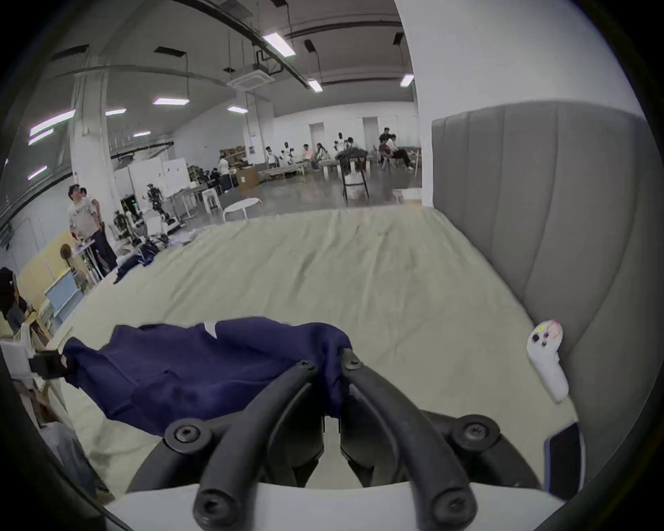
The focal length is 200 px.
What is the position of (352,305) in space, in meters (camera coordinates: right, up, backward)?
(0.038, -0.074, -0.361)

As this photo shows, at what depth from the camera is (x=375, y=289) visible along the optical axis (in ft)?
1.278

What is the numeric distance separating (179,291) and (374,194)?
10.404 feet

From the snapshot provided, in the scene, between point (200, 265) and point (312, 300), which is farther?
point (200, 265)

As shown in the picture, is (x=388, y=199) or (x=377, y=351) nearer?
(x=377, y=351)

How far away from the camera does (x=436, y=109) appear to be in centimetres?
68.4

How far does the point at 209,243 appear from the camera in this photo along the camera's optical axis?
2.502ft

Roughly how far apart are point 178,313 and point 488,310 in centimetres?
67.4

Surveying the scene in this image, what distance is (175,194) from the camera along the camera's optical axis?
151.65 inches

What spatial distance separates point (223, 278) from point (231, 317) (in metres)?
0.175

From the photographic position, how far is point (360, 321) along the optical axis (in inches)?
12.88

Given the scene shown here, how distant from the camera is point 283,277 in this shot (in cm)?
46.4

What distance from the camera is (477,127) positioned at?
0.332 metres

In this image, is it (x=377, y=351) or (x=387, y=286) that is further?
(x=387, y=286)

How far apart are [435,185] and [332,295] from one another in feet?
2.233

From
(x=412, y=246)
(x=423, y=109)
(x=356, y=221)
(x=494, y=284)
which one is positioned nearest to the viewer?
(x=494, y=284)

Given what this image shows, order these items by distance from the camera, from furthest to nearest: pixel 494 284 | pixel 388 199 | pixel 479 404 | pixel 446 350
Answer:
pixel 388 199 → pixel 494 284 → pixel 446 350 → pixel 479 404

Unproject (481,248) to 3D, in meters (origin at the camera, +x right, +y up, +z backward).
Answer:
(0.401, 0.047, -0.437)

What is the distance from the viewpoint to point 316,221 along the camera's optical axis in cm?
77.5

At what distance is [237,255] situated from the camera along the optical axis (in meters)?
0.607

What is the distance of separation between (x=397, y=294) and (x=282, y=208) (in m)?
3.025

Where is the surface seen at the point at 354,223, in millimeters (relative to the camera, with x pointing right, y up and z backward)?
(82, 149, -701)

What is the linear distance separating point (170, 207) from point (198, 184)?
41.28 inches
